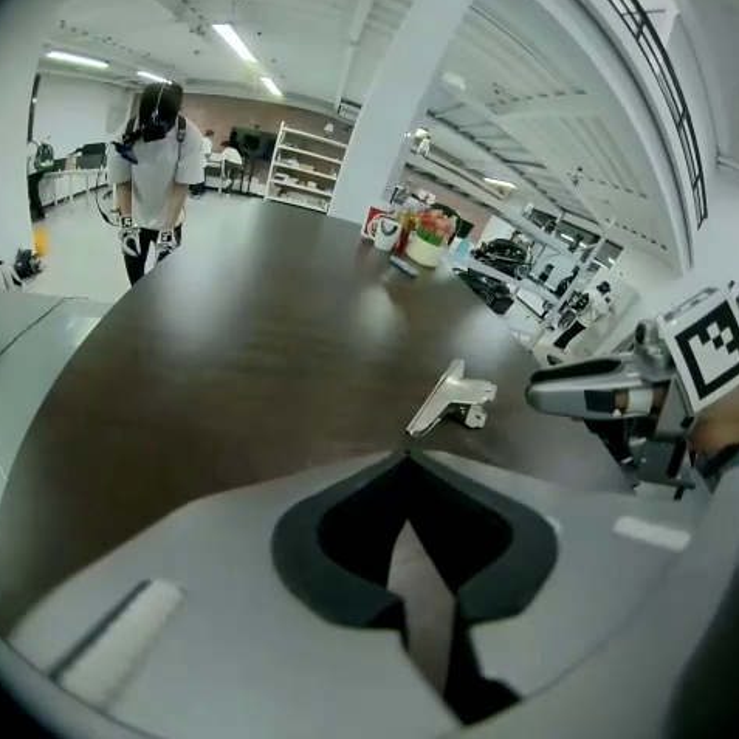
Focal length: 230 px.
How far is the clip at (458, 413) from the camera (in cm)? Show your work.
Actual size: about 7.6 cm
Endpoints: (430, 394), (480, 429)
Size in the image = sqrt((480 - 430)^2 + (429 - 394)^2) = 61 px
Distance from the camera = focal length * actual size / size in the image = 230 * 7.6 / 61 = 28.7 cm
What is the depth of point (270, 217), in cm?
59.8
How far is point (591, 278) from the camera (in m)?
3.98
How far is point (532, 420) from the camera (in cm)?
33.3
